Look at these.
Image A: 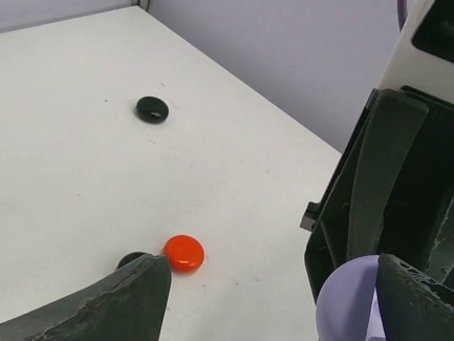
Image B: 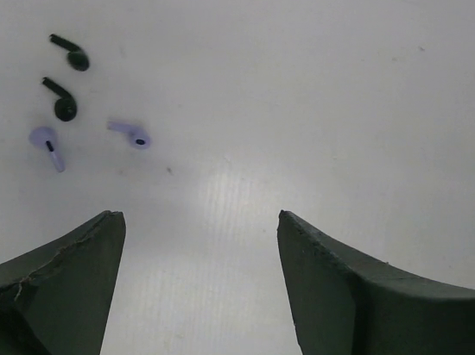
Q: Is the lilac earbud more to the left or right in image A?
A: right
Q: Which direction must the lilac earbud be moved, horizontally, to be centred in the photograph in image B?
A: right
